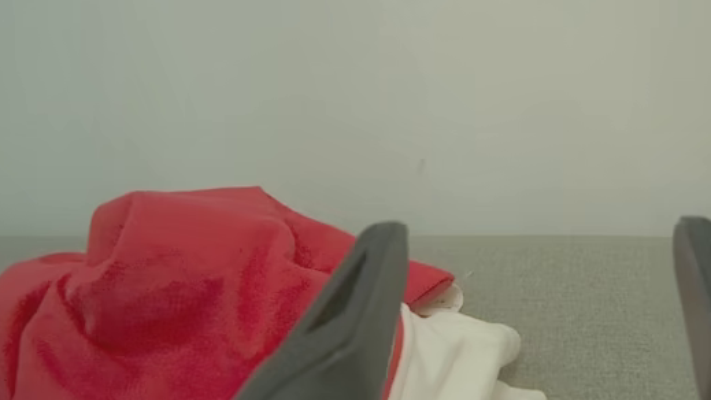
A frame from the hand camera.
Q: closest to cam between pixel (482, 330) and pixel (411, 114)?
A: pixel (482, 330)
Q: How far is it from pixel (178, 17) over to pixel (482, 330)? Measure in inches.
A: 17.8
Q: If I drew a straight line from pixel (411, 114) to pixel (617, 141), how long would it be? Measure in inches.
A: 7.1
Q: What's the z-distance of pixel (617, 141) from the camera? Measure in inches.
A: 21.5
